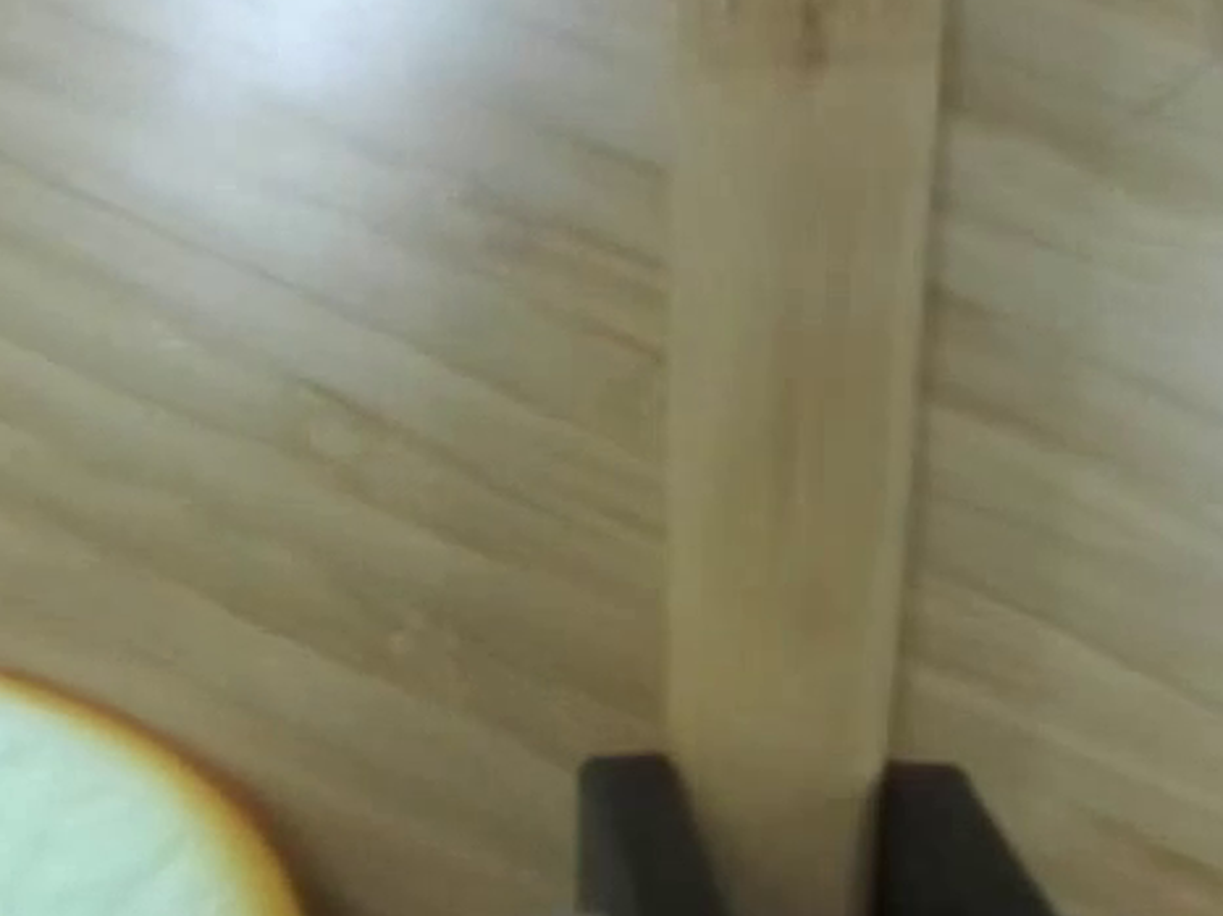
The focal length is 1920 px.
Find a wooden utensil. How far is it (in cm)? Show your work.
Position in the image: (807, 284)
Edges: (665, 402), (919, 415)
Apparent size = √((919 − 665)² + (415 − 402)²) = 254 px
Actual size ≈ 2.1 cm
Depth = focal length × actual size ÷ apparent size = 1920 × 2.1 ÷ 254 = 15.9 cm
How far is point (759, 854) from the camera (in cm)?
16.9
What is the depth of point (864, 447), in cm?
16.0
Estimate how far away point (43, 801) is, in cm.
18.4
